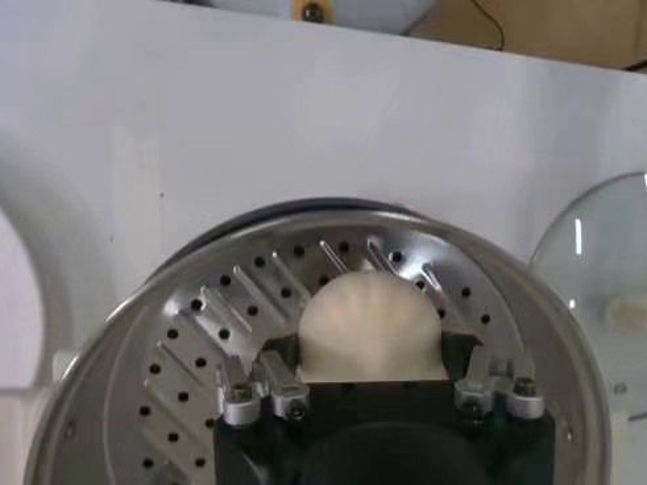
Input: Please tell me whether the perforated tray @ (186, 356) or the spot at pixel (204, 119) is farther from the camera.
Output: The spot at pixel (204, 119).
Input: What's the camera's distance to the spot at pixel (583, 171)? (Unit: centimetres)
Output: That's 44.2 cm.
Input: I'd like the distance from the camera to the spot at pixel (181, 154). (Unit: centimetres)
Output: It's 39.9 cm away.
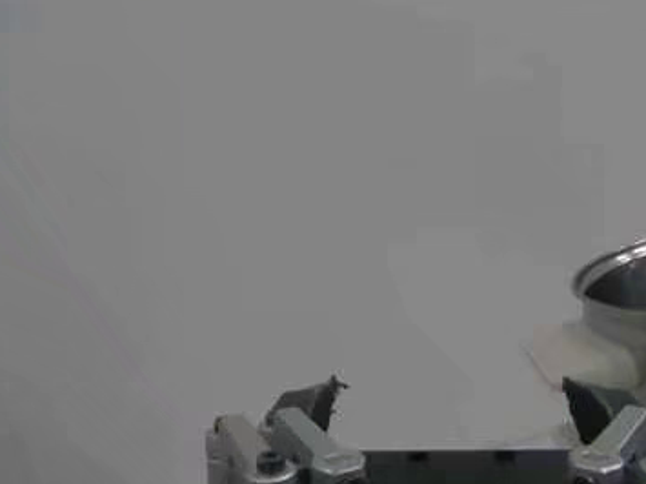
Input: Please tell me whether the spot at pixel (599, 313) or the spot at pixel (170, 406) is farther from the camera.
Output: The spot at pixel (170, 406).
Input: What's the camera's distance to the spot at pixel (173, 97)? (Unit: centimetres)
Output: That's 62.0 cm.
Input: I'd like the distance from the camera to the spot at pixel (208, 8). (Unit: centimetres)
Output: It's 60.5 cm away.
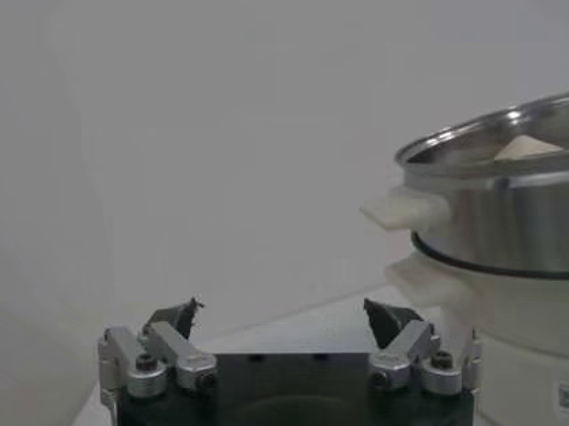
Input: Please tell me whether the steamer @ (561, 248) or the spot at pixel (41, 198) is farther from the camera.
Output: The spot at pixel (41, 198).
Input: What's the camera's distance to the spot at pixel (363, 191)? (Unit: centimetres)
Output: That's 65.1 cm.
Input: I'd like the distance from the camera to the spot at pixel (518, 286). (Unit: centimetres)
Output: It's 28.8 cm away.
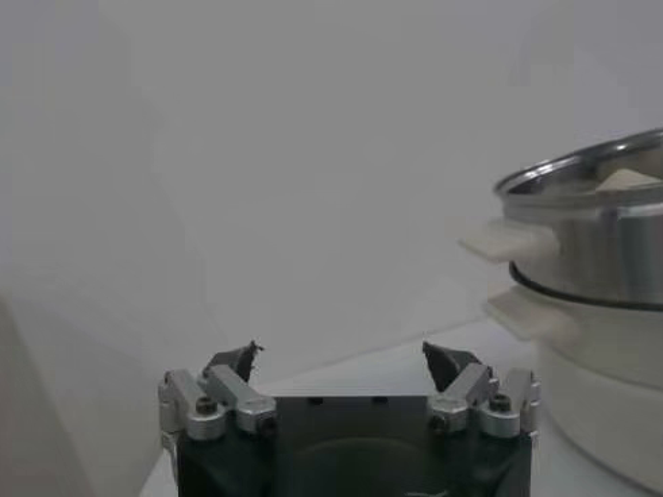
Input: Please tell me whether the spot at pixel (555, 127) or the steamer @ (639, 243) is farther from the camera.
Output: The spot at pixel (555, 127).
Input: What's the camera's distance to the spot at pixel (520, 151)? (Unit: centimetres)
Output: That's 62.4 cm.
Input: I'd like the distance from the camera to the spot at pixel (339, 476). (Unit: centimetres)
Output: It's 12.5 cm away.
